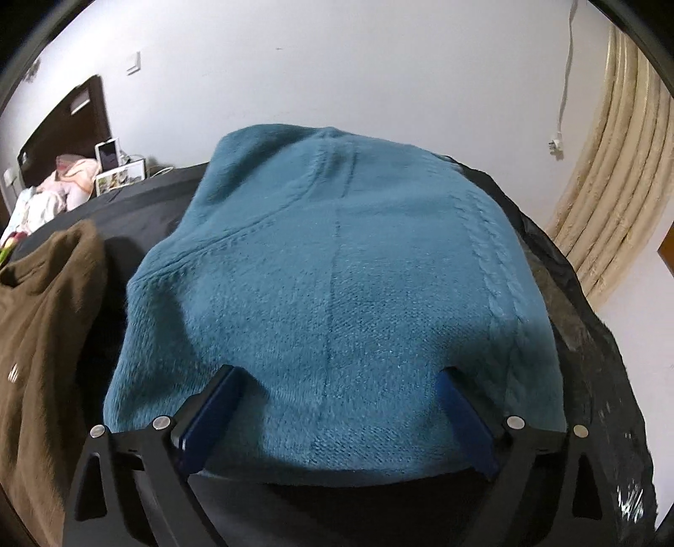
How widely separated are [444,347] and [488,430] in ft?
0.133

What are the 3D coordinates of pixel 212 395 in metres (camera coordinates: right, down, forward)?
(-0.047, 0.036, 0.082)

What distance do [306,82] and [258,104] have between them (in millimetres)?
170

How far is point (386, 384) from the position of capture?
0.095 m

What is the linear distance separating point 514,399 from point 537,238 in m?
0.230

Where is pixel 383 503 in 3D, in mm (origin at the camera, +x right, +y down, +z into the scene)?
(20, 94, 90)

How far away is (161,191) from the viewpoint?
0.884ft

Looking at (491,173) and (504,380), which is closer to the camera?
(504,380)

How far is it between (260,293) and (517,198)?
979mm

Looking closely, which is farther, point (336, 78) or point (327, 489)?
point (336, 78)

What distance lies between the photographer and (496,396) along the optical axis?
0.310ft

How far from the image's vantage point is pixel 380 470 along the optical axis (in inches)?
3.33

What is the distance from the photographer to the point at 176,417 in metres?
0.068

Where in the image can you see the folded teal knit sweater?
(337, 274)

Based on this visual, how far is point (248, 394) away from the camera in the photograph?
0.098m

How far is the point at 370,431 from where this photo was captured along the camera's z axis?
0.089m

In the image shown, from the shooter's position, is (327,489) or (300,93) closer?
(327,489)

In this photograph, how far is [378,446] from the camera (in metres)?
0.087
